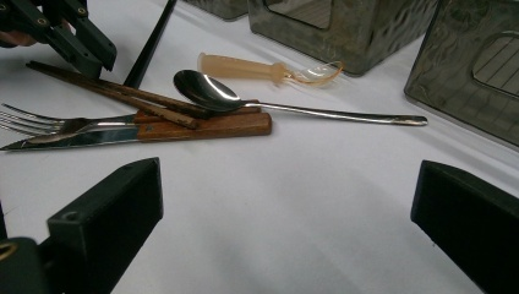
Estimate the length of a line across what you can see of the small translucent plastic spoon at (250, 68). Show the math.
True size ≈ 12.5 cm
Edge pixels: (198, 65), (338, 74)
Size in pixels = sqrt((338 - 198)^2 + (74 - 65)^2) = 140 px
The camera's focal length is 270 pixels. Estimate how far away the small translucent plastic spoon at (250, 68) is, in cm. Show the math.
Depth = focal length * true size / size in pixels = 270 * 12.5 / 140 = 24.1 cm
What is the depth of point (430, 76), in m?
0.183
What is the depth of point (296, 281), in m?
0.126
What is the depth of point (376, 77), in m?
0.227
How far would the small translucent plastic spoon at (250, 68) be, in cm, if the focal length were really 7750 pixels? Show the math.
Depth = focal length * true size / size in pixels = 7750 * 12.5 / 140 = 692.0 cm
